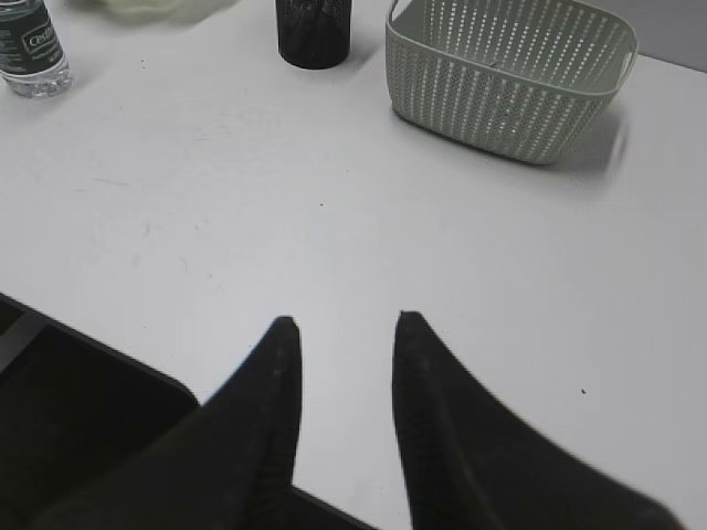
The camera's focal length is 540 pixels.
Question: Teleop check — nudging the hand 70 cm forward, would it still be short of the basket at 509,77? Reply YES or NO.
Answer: NO.

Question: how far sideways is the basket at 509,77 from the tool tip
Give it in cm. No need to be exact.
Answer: From here, 13 cm right.

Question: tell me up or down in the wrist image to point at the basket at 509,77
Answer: In the picture, up.

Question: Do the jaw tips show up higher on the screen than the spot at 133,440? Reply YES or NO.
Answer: YES.

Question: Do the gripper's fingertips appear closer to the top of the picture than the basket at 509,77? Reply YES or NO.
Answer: NO.

